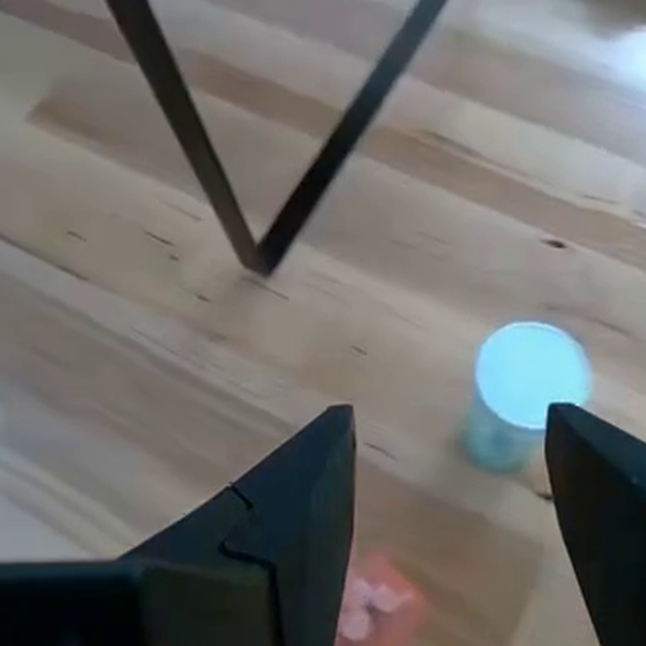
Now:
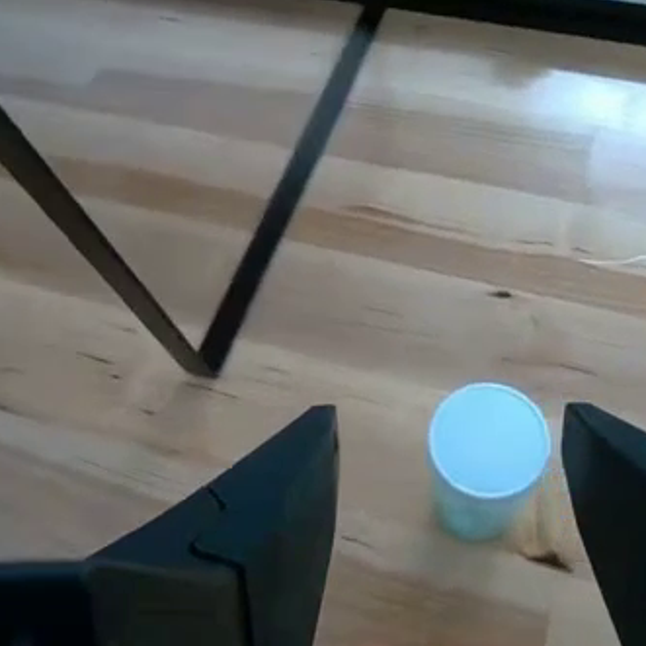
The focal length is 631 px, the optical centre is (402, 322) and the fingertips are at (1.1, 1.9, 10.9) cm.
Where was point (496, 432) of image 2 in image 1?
[540, 368]
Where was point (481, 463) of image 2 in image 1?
[519, 394]
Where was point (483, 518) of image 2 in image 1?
[507, 448]
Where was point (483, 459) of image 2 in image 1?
[521, 391]
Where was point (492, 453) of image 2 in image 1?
[532, 387]
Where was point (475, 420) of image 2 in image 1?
[522, 354]
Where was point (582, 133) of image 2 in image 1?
out of view
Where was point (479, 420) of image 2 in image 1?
[526, 355]
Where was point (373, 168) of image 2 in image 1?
[451, 97]
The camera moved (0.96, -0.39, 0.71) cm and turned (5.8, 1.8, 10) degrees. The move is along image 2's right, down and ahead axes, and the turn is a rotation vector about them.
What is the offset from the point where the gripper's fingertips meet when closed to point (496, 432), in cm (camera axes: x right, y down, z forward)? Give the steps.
Same point in image 1: (540, 368)
Lens distortion: small
Corrected for the turn = (540, 368) rotated by (-5.8, -1.8, -10) degrees = (532, 409)
Shift in x = 532 - 496 = 36 px
Pixels from centre = 532 - 402 = 130 px
Depth = (focal length × move right - pixels from centre × move ahead) / shift = (631 × 0.96 - 130 × 0.71) / 36 = (605.76 - 92.3) / 36 = 513.46 / 36 = 14.3 cm
Right of the camera = (x - centre x) × depth / focal length = (496 - 402) × 14.3 / 631 = 2.1 cm
Down from the camera = (y - centre y) × depth / focal length = (432 - 322) × 14.3 / 631 = 2.5 cm
Offset = (right, down, depth) - fingertips = (2.1, 2.5, 14.3) - (1.1, 1.9, 10.9) = (1.0, 0.6, 3.4) cm
Is that point where the fingertips would close? no
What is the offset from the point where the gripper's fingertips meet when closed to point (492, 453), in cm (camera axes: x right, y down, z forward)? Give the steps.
Same point in image 1: (532, 387)
Lens distortion: small
Corrected for the turn = (532, 387) rotated by (-5.8, -1.8, -10) degrees = (528, 429)
Shift in x = 528 - 492 = 36 px
Pixels from centre = 528 - 402 = 126 px
Depth = (focal length × move right - pixels from centre × move ahead) / shift = (631 × 0.96 - 126 × 0.71) / 36 = (605.76 - 89.46) / 36 = 516.3 / 36 = 14.3 cm
Right of the camera = (x - centre x) × depth / focal length = (492 - 402) × 14.3 / 631 = 2.0 cm
Down from the camera = (y - centre y) × depth / focal length = (453 - 322) × 14.3 / 631 = 3.0 cm
Offset = (right, down, depth) - fingertips = (2.0, 3.0, 14.3) - (1.1, 1.9, 10.9) = (0.9, 1.1, 3.4) cm
Is that point where the fingertips would close? no
